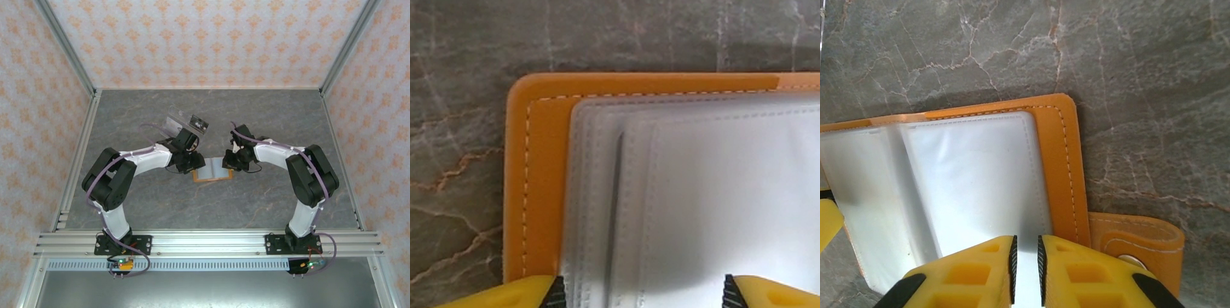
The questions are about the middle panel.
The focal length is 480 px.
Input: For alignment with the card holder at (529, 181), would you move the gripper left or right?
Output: left
